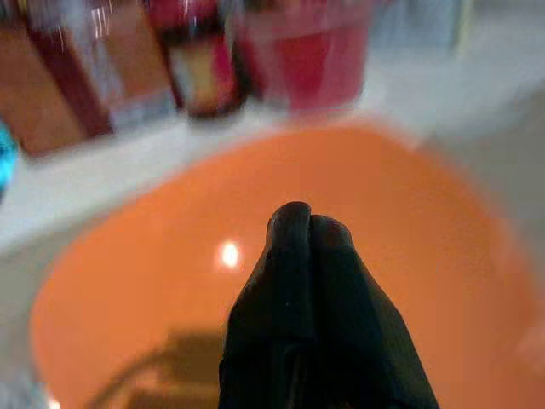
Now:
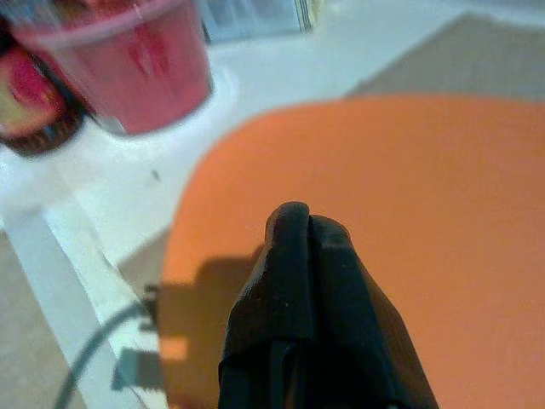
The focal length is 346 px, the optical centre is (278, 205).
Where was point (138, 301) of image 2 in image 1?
hidden
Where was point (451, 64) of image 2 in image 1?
out of view
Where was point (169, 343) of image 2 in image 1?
hidden
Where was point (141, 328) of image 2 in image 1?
hidden
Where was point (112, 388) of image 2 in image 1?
hidden
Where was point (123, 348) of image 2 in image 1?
hidden
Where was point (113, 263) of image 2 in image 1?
hidden
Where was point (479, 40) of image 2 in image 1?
out of view
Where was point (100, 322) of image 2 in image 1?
hidden
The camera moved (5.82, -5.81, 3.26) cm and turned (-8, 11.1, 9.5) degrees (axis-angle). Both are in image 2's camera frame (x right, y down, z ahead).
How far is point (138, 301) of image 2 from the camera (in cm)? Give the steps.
Same point in image 1: hidden, so can't triangulate
Depth ~ 17.6 cm
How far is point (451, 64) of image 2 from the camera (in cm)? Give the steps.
Same point in image 1: out of view, so can't triangulate
Depth ~ 25.7 cm
